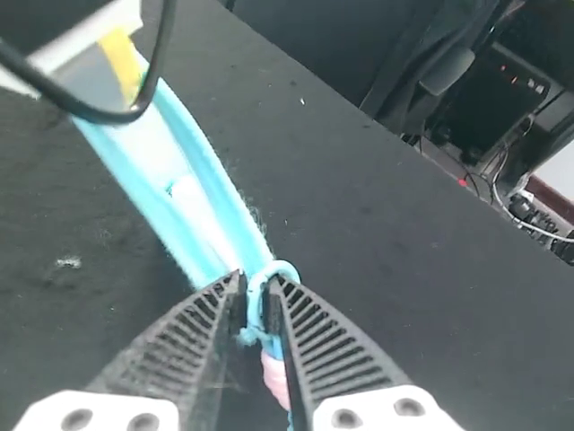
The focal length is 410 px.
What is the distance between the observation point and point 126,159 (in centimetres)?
14.1

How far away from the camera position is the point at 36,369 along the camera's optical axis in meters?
0.26

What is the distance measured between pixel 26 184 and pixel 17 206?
0.02 m

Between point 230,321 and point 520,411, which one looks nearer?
point 230,321

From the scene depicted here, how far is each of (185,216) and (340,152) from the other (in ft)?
0.96

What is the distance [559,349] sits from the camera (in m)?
0.35

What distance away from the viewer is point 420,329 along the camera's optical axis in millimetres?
332

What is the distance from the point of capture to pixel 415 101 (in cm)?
71.4

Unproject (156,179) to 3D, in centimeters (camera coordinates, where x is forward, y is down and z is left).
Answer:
(14.3, -1.1, 4.4)

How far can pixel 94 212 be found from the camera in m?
0.32

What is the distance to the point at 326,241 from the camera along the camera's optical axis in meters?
0.36

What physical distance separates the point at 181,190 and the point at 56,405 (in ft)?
0.27

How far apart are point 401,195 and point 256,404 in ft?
0.78

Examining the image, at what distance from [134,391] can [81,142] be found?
323 mm

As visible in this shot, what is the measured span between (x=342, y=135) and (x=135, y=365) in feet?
1.22

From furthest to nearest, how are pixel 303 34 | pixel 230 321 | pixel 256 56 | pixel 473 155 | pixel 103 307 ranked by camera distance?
1. pixel 473 155
2. pixel 303 34
3. pixel 256 56
4. pixel 103 307
5. pixel 230 321

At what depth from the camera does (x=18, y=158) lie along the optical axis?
0.33 meters

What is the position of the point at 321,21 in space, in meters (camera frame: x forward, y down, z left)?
(0.635, -0.297, -0.061)

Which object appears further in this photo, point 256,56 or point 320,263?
point 256,56

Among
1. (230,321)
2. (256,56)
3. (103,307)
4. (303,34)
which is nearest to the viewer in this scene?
(230,321)

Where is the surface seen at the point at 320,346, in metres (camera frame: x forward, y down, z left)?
(0.096, 0.032, -0.009)

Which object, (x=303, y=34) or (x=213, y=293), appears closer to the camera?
(x=213, y=293)

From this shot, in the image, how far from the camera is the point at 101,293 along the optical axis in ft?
0.95
